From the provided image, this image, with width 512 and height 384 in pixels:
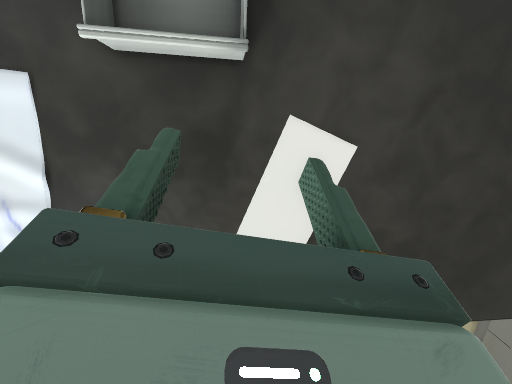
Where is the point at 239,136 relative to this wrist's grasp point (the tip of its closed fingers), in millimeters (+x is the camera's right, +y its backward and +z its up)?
(-7, -64, 28)

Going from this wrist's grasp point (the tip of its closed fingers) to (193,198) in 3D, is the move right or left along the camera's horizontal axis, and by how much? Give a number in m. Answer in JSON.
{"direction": "left", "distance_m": 0.051}

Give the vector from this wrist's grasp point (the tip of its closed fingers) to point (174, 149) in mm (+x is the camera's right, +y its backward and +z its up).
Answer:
(-35, 25, 1)

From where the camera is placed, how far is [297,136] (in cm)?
22.0

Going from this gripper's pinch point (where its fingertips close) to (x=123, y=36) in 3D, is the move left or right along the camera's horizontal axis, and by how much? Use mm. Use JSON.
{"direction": "left", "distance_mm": 69}

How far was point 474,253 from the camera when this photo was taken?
285 mm

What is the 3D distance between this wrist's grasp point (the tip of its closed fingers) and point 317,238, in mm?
65

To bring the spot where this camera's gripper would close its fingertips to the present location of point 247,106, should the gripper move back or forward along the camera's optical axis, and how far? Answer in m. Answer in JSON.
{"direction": "forward", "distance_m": 0.058}

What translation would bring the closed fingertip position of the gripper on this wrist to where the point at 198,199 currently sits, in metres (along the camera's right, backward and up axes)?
(-0.046, -0.077, -0.028)

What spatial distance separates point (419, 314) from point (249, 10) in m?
0.217

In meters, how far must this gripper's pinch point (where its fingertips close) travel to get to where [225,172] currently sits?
0.075

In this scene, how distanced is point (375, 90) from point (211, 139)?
15.1cm

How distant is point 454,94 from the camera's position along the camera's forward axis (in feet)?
0.743

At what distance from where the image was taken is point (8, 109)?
18.9 centimetres

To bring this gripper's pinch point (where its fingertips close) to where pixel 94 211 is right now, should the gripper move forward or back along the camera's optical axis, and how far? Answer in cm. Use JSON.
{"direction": "back", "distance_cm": 7.8}

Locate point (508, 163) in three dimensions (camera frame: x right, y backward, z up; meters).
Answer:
(0.261, -0.255, 0.029)

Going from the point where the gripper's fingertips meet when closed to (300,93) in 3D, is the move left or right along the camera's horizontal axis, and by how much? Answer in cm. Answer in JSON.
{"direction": "right", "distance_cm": 4.5}

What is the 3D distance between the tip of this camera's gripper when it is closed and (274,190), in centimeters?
8.8

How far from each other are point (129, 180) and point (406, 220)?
0.883 ft

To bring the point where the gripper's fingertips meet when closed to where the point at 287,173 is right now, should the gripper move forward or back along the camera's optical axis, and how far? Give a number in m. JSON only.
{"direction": "forward", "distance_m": 0.078}
